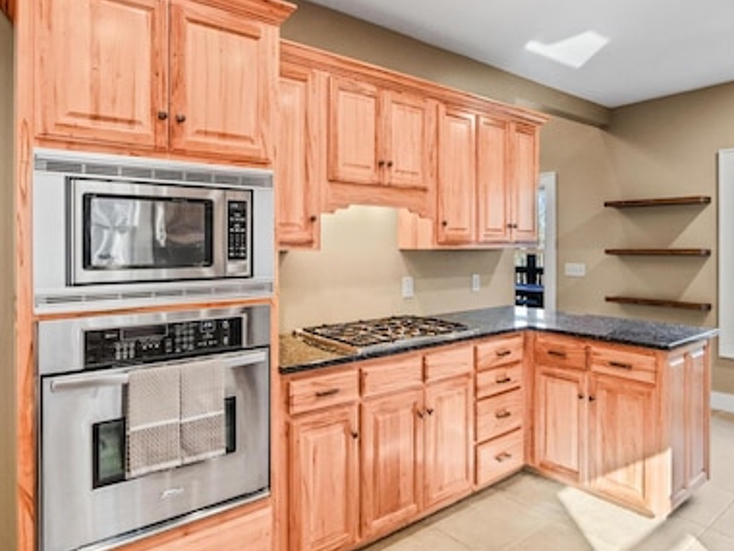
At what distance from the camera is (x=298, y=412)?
7.48ft

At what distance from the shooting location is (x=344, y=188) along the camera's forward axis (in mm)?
2751

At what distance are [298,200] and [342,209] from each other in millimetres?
365

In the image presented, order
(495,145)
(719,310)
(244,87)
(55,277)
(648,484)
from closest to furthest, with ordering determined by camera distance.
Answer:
(55,277) < (244,87) < (648,484) < (495,145) < (719,310)

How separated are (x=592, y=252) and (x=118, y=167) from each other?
4.80m

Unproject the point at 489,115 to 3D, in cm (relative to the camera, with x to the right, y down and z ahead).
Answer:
(81, -106, 341)

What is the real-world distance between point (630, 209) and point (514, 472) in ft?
9.94

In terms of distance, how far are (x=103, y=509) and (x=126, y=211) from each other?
997mm

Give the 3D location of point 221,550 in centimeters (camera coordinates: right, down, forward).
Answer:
(-56, 104, 207)

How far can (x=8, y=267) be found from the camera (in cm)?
216

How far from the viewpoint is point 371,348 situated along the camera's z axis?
251 cm

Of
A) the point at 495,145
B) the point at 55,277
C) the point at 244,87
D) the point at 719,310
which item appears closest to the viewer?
the point at 55,277

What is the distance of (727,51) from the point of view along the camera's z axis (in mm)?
3669

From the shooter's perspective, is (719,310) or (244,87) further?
(719,310)

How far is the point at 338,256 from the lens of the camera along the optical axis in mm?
3153

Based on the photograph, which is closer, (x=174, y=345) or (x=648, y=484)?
(x=174, y=345)

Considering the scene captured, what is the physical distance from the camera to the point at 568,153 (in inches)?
221

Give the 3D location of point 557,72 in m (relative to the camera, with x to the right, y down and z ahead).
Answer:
(1.52, -1.62, 4.11)

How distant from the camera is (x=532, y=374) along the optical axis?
3280mm

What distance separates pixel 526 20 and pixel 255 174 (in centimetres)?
212

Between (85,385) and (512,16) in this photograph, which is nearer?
(85,385)

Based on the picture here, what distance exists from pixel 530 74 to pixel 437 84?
130cm

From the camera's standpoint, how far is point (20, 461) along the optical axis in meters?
1.73
